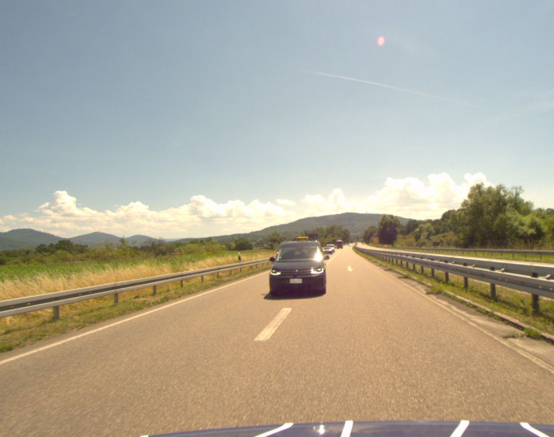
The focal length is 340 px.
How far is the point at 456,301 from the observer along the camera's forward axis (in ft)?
26.7

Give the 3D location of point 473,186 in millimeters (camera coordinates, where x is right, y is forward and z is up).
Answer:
(33917, 53948, 5722)

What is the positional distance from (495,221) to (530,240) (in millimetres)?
6272

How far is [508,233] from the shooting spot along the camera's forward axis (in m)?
49.3

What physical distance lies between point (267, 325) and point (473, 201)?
53.9 metres

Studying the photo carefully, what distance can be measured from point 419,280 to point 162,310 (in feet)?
30.1

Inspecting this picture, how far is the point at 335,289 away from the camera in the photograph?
12.7 metres

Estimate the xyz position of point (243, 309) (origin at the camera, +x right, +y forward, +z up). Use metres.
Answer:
(-0.84, 9.62, -2.51)

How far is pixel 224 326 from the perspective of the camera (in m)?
7.66

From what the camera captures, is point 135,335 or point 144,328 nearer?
point 135,335

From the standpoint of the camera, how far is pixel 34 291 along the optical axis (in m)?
11.4

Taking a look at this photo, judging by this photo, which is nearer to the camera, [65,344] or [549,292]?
[549,292]

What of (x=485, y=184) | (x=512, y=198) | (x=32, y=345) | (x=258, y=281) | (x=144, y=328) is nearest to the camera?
(x=32, y=345)

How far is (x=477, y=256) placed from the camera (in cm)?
3060

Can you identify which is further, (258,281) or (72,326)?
(258,281)

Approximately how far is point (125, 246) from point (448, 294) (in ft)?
221

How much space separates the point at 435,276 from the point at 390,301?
6516mm

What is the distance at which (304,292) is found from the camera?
1046 cm

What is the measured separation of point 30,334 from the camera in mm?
8002

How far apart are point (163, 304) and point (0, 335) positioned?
3.75m

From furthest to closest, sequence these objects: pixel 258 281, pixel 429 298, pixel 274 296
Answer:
pixel 258 281 → pixel 274 296 → pixel 429 298

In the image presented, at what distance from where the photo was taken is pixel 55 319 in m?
10.6

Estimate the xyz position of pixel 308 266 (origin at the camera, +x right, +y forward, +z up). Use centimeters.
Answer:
(110, 1097, -155)
